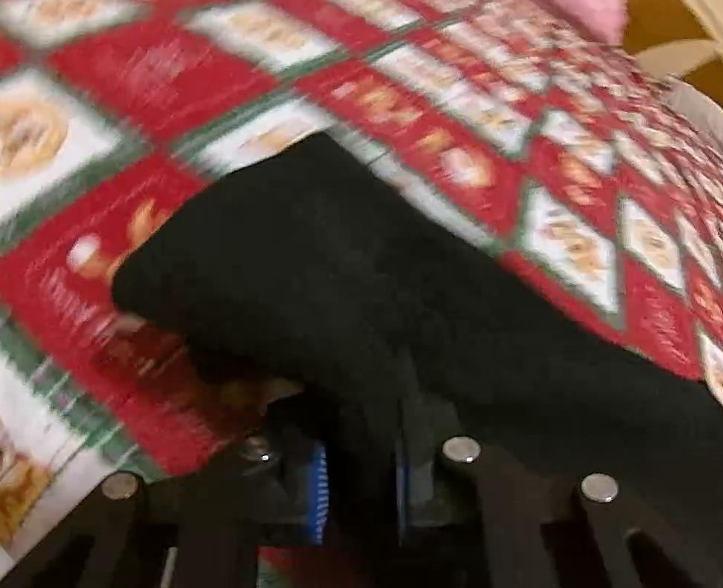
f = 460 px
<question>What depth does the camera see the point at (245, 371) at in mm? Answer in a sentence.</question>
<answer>I'd say 127 millimetres.</answer>
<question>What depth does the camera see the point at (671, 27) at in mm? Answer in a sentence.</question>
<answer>I'd say 1201 millimetres.</answer>
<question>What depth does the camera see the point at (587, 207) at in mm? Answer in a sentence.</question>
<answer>I'd say 311 millimetres.</answer>
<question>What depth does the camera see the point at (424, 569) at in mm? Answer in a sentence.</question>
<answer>I'd say 102 millimetres.</answer>
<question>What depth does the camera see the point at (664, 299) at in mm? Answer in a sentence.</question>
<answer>I'd say 288 millimetres.</answer>
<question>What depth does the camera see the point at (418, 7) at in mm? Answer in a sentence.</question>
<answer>I'd say 457 millimetres.</answer>
